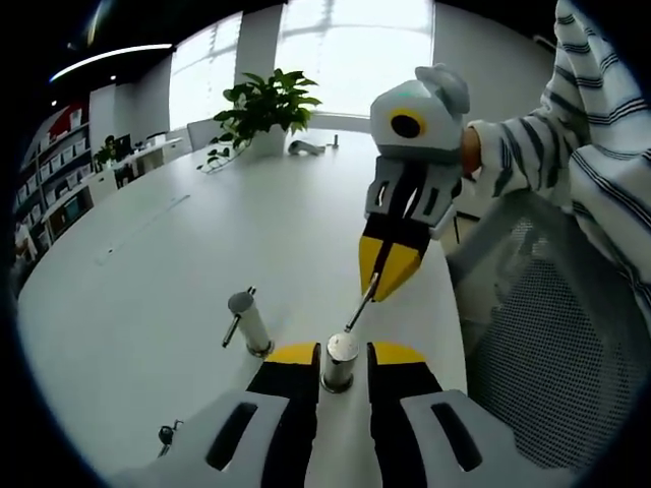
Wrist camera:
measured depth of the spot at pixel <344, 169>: 64 cm.
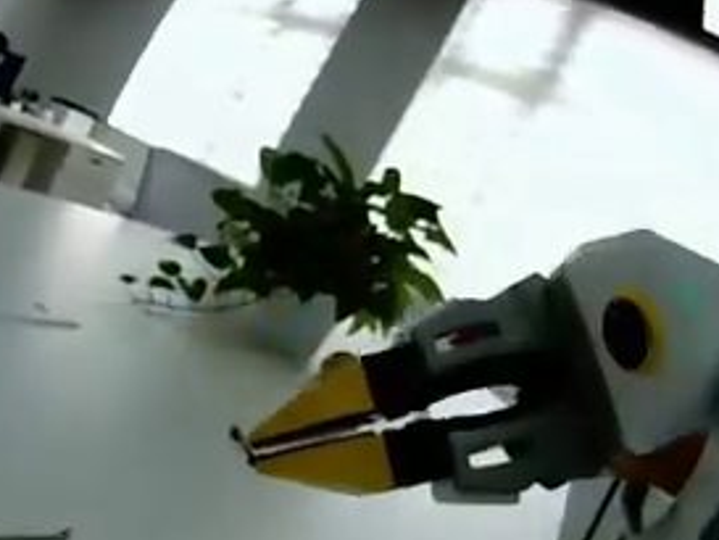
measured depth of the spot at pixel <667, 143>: 233 cm.
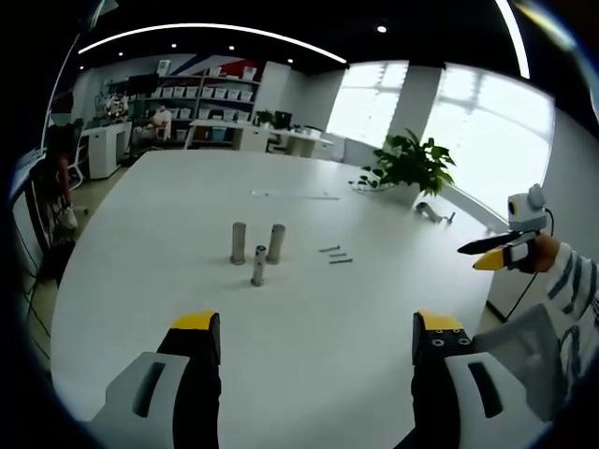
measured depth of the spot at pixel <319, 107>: 422 cm.
